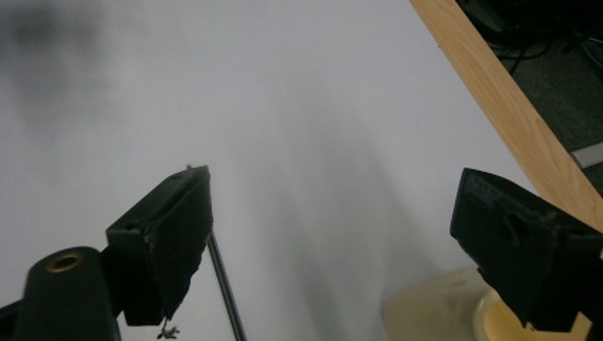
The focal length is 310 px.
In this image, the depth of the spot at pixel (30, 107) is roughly 25.8 centimetres.
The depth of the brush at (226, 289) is 22.6 centimetres.
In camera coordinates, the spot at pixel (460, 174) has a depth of 29.9 centimetres.
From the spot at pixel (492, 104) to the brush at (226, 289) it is 36.0 centimetres.
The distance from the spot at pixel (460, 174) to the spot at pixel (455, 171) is 0.5 centimetres.
